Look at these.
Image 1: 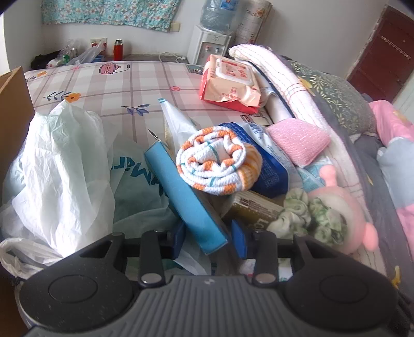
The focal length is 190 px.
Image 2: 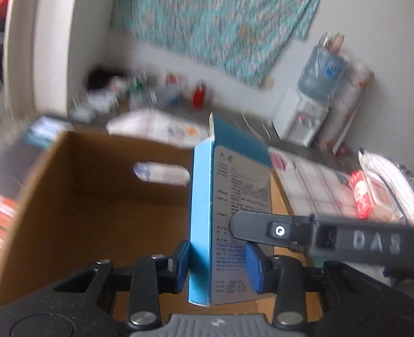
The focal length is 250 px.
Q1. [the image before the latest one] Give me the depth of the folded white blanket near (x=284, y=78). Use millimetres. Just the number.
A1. 389

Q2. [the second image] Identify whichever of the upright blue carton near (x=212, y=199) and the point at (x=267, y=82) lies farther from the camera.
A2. point at (x=267, y=82)

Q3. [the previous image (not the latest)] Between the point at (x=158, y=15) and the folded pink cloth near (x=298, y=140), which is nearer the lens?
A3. folded pink cloth near (x=298, y=140)

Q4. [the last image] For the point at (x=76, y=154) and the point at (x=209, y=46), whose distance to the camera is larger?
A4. point at (x=209, y=46)

